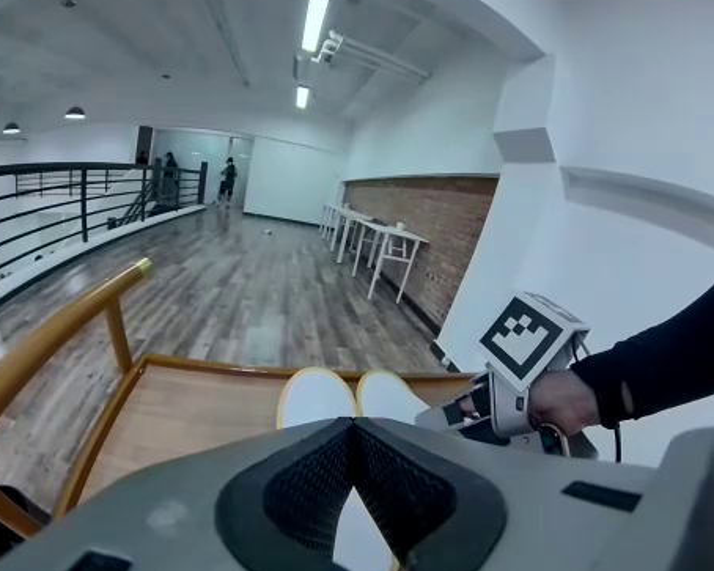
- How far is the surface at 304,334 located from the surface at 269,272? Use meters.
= 1.18
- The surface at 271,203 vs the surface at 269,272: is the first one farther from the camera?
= Yes
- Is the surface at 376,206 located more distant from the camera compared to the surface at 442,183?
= Yes
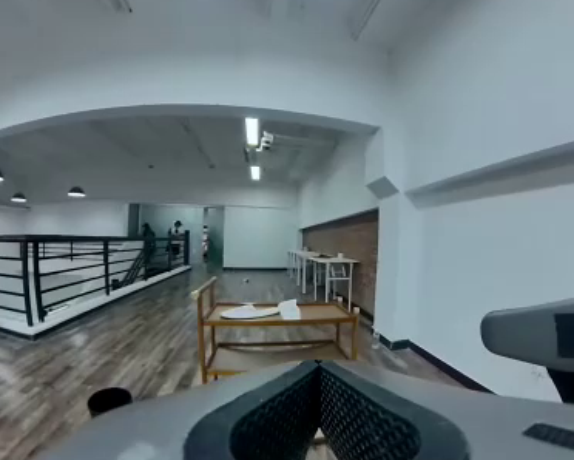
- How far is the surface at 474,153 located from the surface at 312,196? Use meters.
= 4.46
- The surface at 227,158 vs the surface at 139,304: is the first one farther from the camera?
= Yes
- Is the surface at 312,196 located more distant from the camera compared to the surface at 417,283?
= Yes
